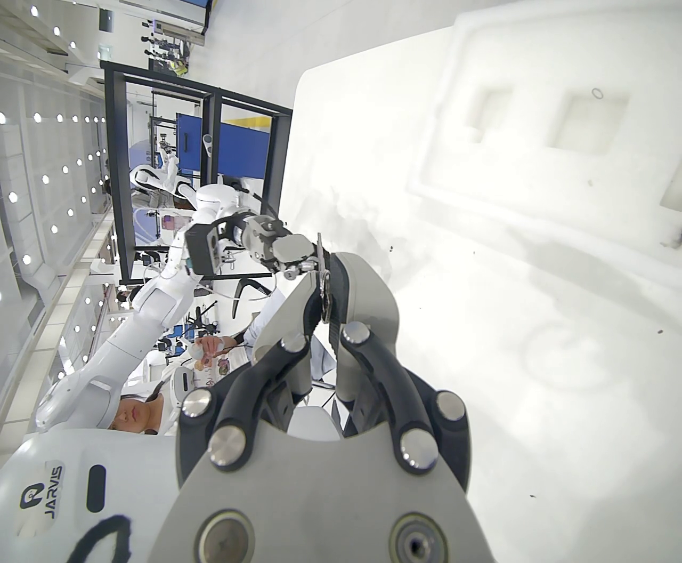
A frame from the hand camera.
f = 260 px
As seen in the photo, which lies farther from the camera: the key near (323, 283) or the foam tray near (533, 160)? Return JSON. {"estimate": "foam tray"}
Where along the depth axis is the spot at pixel (586, 341), counting from the camera? Report lengths in m. Return JSON. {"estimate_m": 0.221}
Is the spot at pixel (141, 114) nearer than 7.1m to the camera or not? Return JSON. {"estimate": true}
